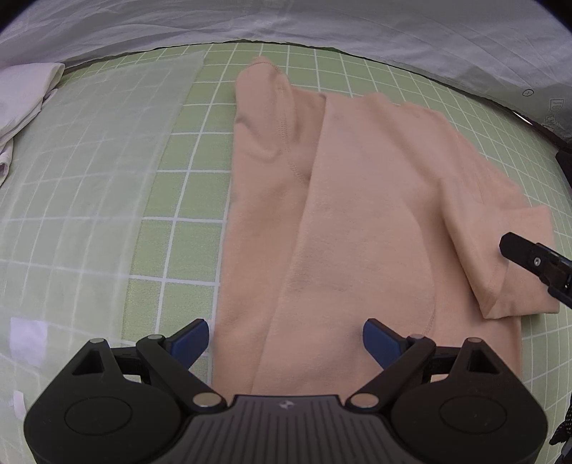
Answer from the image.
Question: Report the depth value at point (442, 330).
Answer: 6.6 inches.

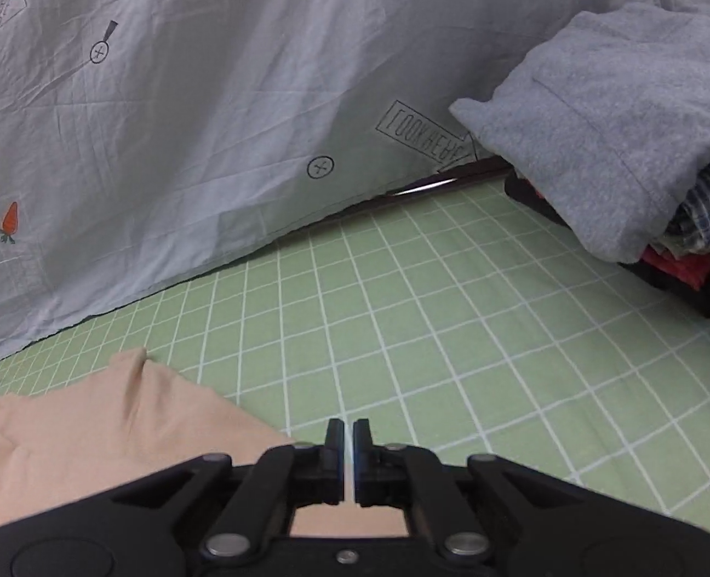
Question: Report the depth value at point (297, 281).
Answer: 15.6 inches.

